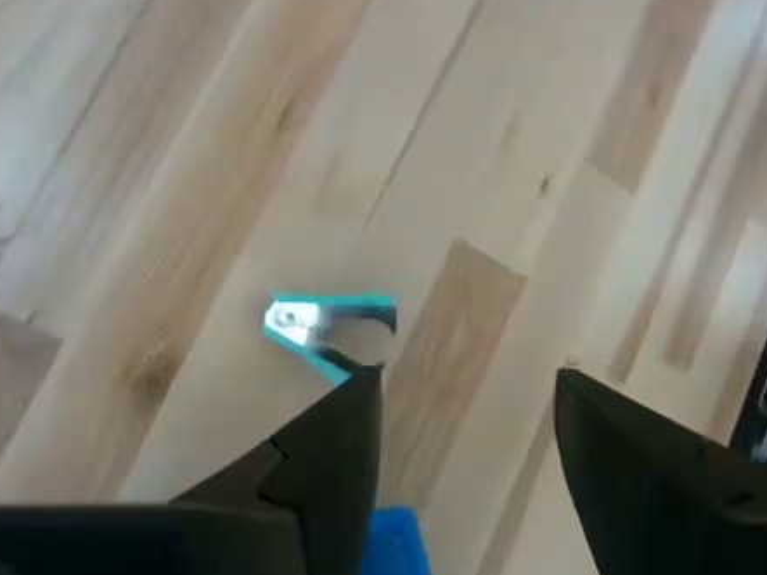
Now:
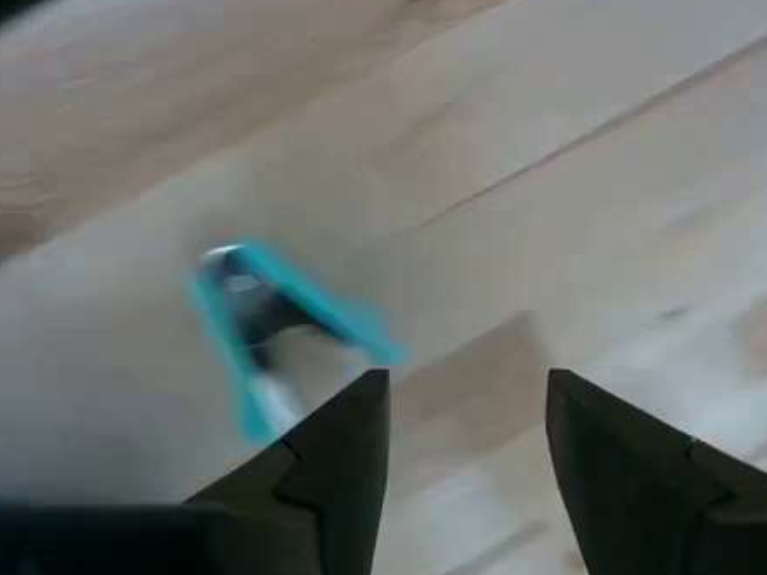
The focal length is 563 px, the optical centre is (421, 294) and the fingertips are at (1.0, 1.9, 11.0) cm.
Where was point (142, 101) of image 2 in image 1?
[185, 259]
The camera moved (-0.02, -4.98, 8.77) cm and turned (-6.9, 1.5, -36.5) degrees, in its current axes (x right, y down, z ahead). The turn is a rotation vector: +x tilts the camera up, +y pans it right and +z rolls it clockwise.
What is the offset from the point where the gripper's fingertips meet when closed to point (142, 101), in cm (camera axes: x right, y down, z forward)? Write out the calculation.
Same point in image 1: (185, 259)
Lens distortion: small
Without the rotation = (185, 259) rotated by (6.9, -1.5, 36.5) degrees = (253, 49)
Disparity in x = 253 - 142 = 111 px
Pixels from centre = 253 - 421 = -168 px
Depth = (focal length * move right - pixels from centre * move ahead) / disparity = (563 * (-0.02) - (-168) * 8.77) / 111 = (-11.26 - (-1473.36)) / 111 = 1462.1 / 111 = 13.2 cm
Right of the camera = (x - centre x) * depth / focal length = (142 - 421) * 13.2 / 563 = -6.5 cm
Down from the camera = (y - centre y) * depth / focal length = (101 - 294) * 13.2 / 563 = -4.5 cm
From the fingertips = (right, down, depth) - fingertips = (-6.5, -4.5, 13.2) - (1.0, 1.9, 11.0) = (-7.5, -6.4, 2.2) cm
If I closed now, would that point be between the fingertips? no
